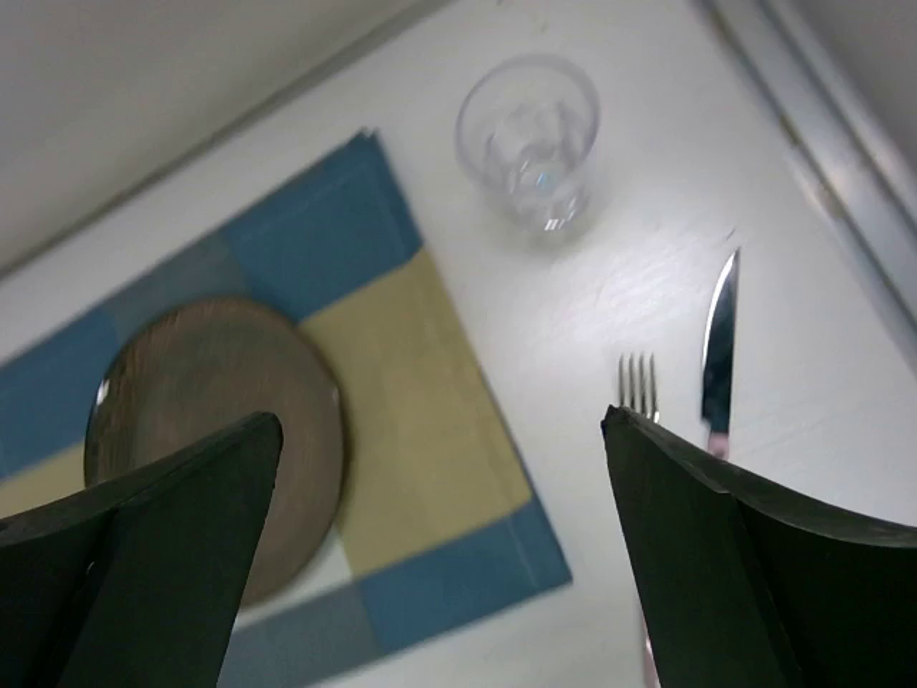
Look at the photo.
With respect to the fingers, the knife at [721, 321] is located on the right.
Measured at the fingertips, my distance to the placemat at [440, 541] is 27 cm.
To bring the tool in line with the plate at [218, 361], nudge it left.
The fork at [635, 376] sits 25 cm from the gripper's fingertips.
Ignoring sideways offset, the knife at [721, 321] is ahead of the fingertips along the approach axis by 17 cm.
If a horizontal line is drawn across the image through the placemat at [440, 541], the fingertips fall above it.
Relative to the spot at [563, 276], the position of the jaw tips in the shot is lower.
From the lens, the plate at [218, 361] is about 46 cm away.
